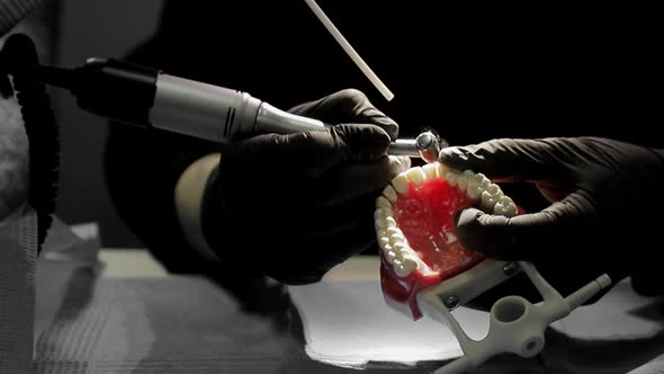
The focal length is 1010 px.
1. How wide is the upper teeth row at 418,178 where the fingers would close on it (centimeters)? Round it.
Approximately 6 cm.
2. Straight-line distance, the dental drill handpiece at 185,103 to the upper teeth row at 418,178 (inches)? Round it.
Approximately 5 in.
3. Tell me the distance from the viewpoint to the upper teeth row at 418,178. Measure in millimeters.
Approximately 481 mm.
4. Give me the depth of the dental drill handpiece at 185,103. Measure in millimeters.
Approximately 461 mm.
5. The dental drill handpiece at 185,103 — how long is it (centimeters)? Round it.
Approximately 18 cm.
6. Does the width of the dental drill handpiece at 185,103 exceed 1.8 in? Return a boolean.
False
